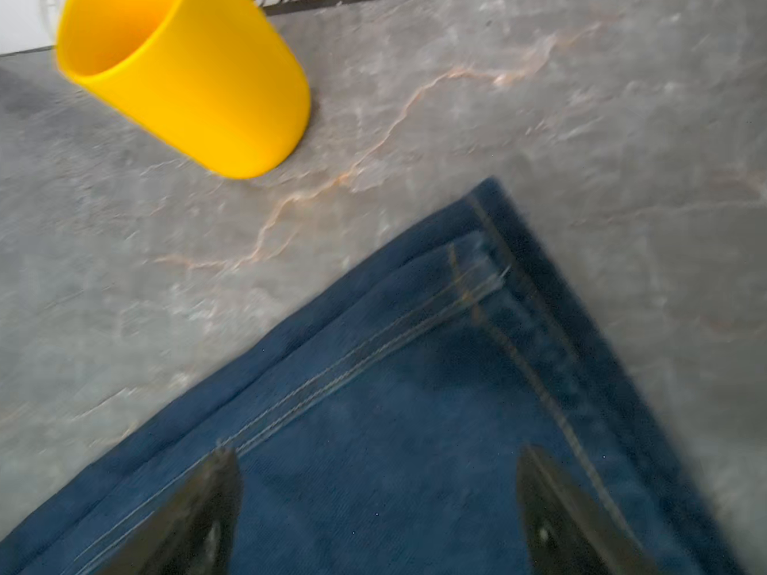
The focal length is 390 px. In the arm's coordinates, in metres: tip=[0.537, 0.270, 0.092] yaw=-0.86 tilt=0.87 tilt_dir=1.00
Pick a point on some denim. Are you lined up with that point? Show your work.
Denim: at (446, 360)
Going straight down, the gripper lands at: (437, 441)
Gap right in the picture ≈ 0.005 m
Gap up in the picture ≈ 0.031 m
Picture right, in the arm's axes = (cos(yaw), sin(yaw)) = (cos(-0.86), sin(-0.86)) = (0.652, -0.758)
Picture up, in the arm's axes = (-sin(yaw), cos(yaw)) = (0.758, 0.652)
Move = gap right × picture right + gap up × picture up = 0.005 × (0.652, -0.758) + 0.031 × (0.758, 0.652) = (0.027, 0.016) m
Target = tip + move = (0.537, 0.270) + (0.027, 0.016) = (0.564, 0.286) m
Distance to move = √(0.027² + 0.016²) = 0.031 m
Lined up (within 0.02 m)? 0.031 ≥ 0.02, so no
